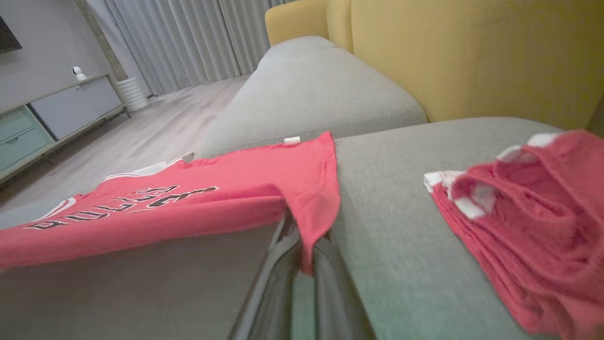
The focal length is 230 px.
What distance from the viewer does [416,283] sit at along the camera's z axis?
0.155m

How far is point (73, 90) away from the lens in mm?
1960

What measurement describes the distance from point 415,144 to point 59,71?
3.297 m

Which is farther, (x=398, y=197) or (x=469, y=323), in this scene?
(x=398, y=197)

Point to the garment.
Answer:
[188,208]

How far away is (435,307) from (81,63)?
3.620 meters

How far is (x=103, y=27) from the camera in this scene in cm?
270.5

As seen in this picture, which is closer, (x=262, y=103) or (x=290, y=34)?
(x=262, y=103)

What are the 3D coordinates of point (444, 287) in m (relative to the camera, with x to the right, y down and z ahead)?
(0.093, 0.065, 0.150)

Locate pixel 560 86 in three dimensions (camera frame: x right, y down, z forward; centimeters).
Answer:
(47.0, -18.6, 39.5)

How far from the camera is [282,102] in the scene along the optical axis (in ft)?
1.988

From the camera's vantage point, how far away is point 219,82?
3.297m

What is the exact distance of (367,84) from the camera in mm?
620

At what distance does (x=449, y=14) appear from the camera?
0.412 meters

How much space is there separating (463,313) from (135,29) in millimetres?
4348

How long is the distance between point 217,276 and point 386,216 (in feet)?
0.491

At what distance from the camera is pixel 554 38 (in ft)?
1.149
